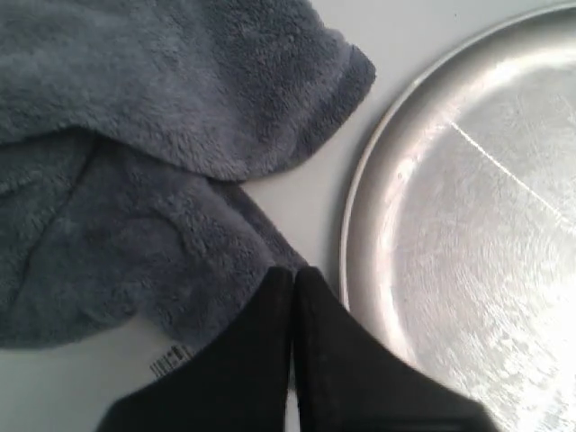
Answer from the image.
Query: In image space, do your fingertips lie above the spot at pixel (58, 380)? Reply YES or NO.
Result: YES.
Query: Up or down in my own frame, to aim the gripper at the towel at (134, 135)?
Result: To aim directly at the towel at (134, 135), the end effector must shift, in its own frame, up.
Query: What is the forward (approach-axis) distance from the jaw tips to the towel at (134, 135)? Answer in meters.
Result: The towel at (134, 135) lies ahead of the gripper tips, along the gripper axis, by 0.073 m.
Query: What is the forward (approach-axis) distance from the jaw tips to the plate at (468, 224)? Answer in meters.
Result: The plate at (468, 224) lies ahead of the gripper tips, along the gripper axis, by 0.100 m.
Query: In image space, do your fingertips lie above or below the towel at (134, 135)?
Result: The fingertips appear below the towel at (134, 135) in the photo.
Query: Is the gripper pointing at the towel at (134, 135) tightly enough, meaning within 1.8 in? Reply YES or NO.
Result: NO
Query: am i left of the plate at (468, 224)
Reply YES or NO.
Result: YES
